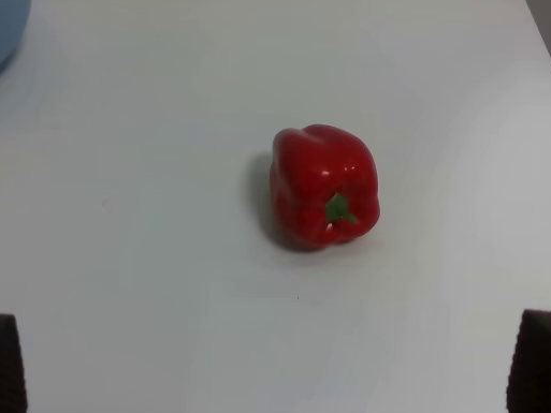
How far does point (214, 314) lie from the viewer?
421 mm

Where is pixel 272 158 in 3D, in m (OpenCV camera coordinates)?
(-0.003, -0.038, 0.511)

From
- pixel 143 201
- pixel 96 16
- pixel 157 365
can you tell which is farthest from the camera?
pixel 96 16

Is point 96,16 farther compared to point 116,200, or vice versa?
point 96,16

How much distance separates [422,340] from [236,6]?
15.07 inches

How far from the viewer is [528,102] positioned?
1.802 feet

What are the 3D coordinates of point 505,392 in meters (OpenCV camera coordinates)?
(0.135, 0.109, 0.391)

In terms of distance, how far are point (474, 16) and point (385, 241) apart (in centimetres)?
28.7

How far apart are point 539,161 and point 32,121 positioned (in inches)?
15.96

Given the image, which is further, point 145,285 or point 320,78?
point 320,78

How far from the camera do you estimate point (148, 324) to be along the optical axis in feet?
1.363

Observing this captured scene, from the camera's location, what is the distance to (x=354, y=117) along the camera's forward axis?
53.9 centimetres

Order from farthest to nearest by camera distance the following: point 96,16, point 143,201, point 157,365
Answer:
point 96,16 → point 143,201 → point 157,365

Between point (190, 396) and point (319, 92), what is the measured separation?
0.939 feet

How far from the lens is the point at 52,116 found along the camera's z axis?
535 millimetres

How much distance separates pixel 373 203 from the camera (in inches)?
17.18

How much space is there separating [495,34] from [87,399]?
473 mm

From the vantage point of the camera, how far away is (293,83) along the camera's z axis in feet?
1.857

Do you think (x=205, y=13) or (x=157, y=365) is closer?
(x=157, y=365)

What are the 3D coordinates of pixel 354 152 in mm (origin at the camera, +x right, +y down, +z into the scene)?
(53, -36, 432)

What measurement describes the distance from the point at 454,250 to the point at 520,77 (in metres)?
0.201

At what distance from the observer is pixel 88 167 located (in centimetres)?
49.9

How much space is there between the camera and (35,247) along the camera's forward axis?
0.450 metres
